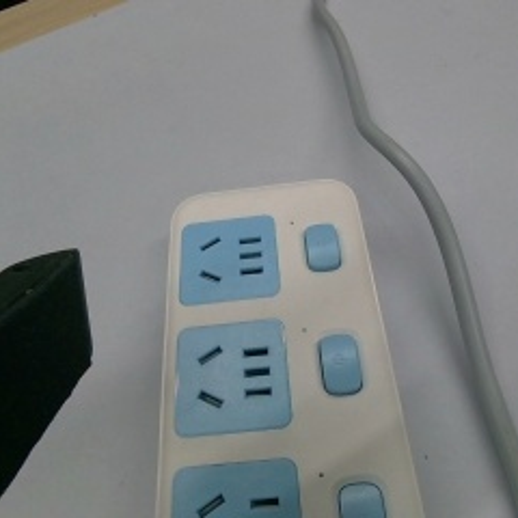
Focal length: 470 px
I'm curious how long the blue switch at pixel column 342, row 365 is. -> close to 0.7 in
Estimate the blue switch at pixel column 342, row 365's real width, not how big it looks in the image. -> I'd estimate 0.4 in.
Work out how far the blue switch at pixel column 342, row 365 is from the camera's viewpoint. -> Estimated at 5.5 in.
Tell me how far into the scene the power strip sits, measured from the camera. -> It's 5.1 in away.
